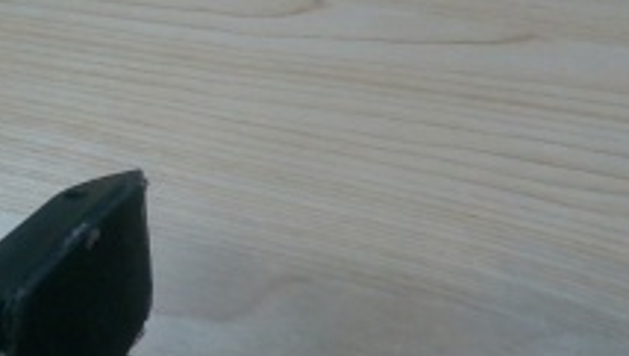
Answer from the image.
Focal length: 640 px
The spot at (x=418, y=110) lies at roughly 17.2 cm from the camera.
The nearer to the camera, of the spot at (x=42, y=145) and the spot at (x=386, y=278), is the spot at (x=386, y=278).
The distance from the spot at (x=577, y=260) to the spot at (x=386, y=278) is 4.4 cm.
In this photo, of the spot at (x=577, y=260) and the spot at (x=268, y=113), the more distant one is the spot at (x=268, y=113).
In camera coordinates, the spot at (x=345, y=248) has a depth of 14.4 cm.
